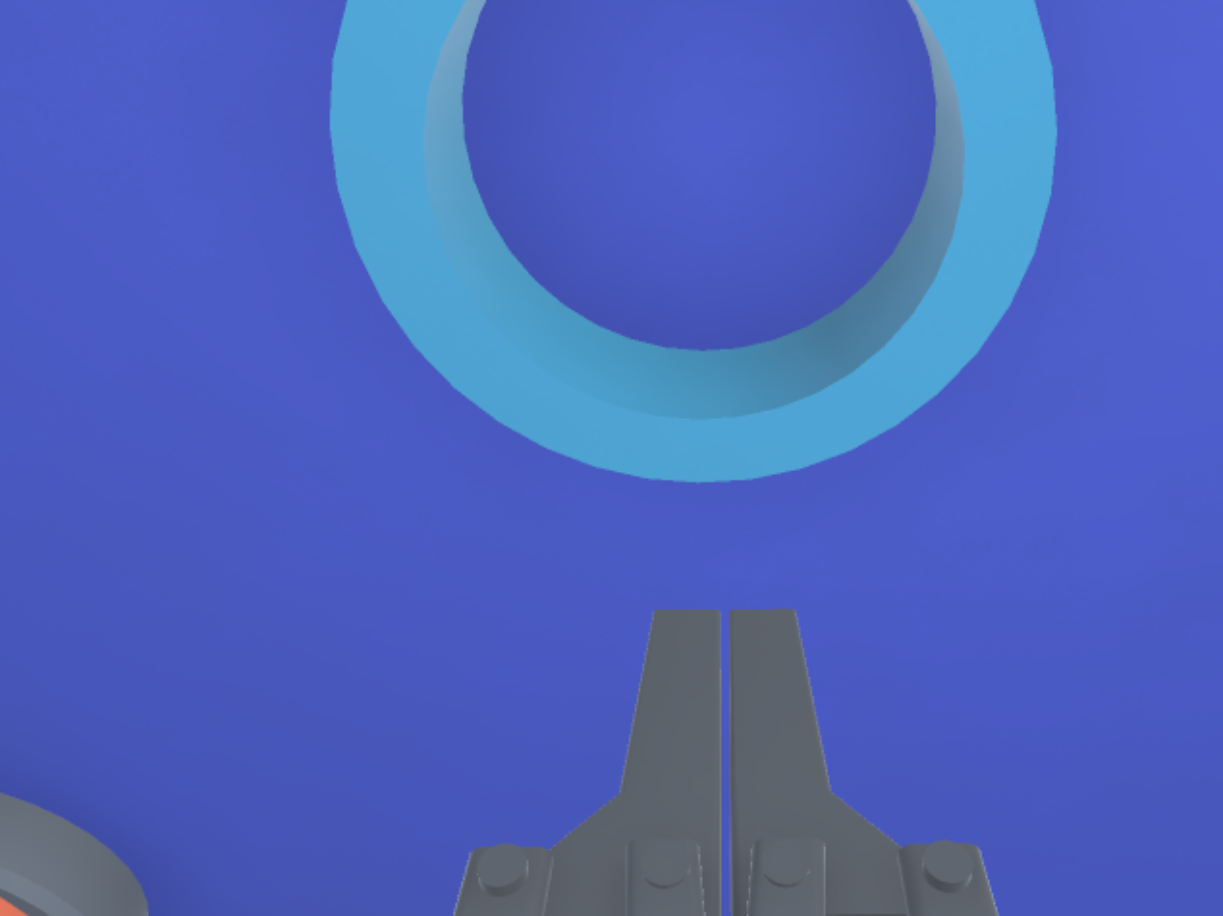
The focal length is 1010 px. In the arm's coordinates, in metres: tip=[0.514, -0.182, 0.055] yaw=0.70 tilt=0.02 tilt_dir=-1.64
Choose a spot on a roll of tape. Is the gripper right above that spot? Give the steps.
Roll of tape: pixel (670, 390)
Where the gripper would land: (727, 465)
Gap right in the image ≈ -0.009 m
Gap up in the image ≈ 0.009 m
Image right, in the arm's axes = (cos(yaw), sin(yaw)) = (cos(0.70), sin(0.70)) = (0.765, 0.644)
Image up, in the arm's axes = (-sin(yaw), cos(yaw)) = (-0.644, 0.765)
Move = gap right × image right + gap up × image up = -0.009 × (0.765, 0.644) + 0.009 × (-0.644, 0.765) = (-0.013, 0.001) m
Target = tip + move = (0.514, -0.182) + (-0.013, 0.001) = (0.501, -0.181) m
Distance to move = √((-0.013)² + 0.001²) = 0.013 m
Lined up (within 0.02 m)? 0.013 < 0.02, so yes
